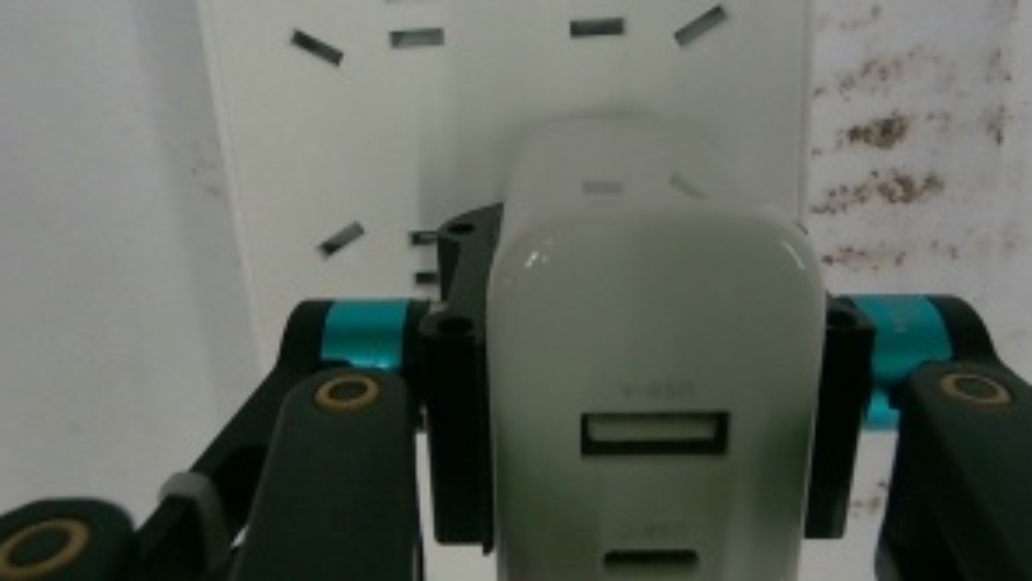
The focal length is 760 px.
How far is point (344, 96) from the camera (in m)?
0.109
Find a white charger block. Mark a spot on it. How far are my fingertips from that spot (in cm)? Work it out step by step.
Where the fingertips would meet: pixel (594, 267), depth ≈ 11.2 cm
White charger block: pixel (655, 288), depth ≈ 6.7 cm
Forward = object depth - fingertip depth = 6.7 - 11.2 = -4.5 cm
Right of the fingertips ≈ 0.2 cm
Down from the fingertips ≈ -0.1 cm
Distance = √(forward² + right² + down²) = √((-4.5)² + 0.2² + (-0.1)²) = 4.5 cm
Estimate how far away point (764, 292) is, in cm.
6.8
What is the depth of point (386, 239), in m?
0.115
